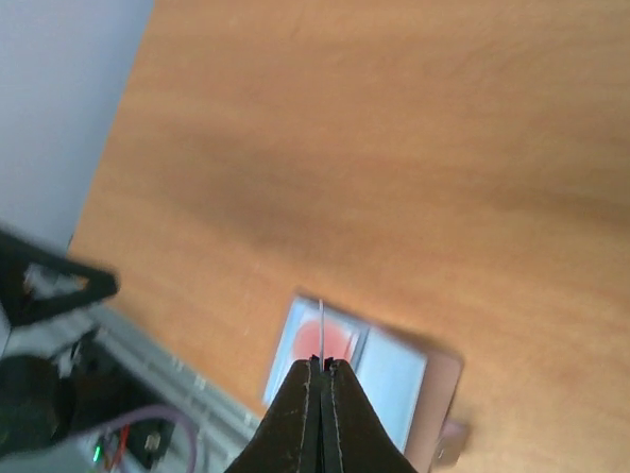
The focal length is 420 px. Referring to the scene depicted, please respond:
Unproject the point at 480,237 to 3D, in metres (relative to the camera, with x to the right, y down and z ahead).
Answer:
(0.119, 0.001, 0.298)

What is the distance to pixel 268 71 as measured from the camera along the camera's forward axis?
0.457 meters

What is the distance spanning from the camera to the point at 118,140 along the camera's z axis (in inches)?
23.82

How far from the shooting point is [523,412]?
26.3 centimetres

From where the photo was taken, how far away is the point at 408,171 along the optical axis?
1.114 feet

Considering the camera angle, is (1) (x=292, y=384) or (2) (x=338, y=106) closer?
(1) (x=292, y=384)

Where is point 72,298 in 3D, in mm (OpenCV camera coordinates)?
(-142, 36, 245)

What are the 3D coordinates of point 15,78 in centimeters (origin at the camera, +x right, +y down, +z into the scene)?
(-41.6, -22.0, 57.6)

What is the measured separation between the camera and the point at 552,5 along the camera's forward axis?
0.301 metres

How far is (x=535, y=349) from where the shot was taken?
266 mm

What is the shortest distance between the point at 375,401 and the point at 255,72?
36.2 centimetres

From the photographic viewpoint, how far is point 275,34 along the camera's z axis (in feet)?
1.515

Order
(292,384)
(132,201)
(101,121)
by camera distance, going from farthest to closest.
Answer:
(101,121) > (132,201) > (292,384)

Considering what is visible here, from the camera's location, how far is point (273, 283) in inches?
15.54

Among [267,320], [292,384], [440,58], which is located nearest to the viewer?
[292,384]

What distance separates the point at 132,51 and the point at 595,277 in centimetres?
72.1

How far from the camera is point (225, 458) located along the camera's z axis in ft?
1.269

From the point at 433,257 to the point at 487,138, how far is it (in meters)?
0.097

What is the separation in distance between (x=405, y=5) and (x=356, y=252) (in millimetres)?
227

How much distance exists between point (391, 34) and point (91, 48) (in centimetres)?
50.1

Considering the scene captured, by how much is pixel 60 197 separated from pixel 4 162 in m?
0.089

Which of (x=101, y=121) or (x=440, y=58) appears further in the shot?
(x=101, y=121)
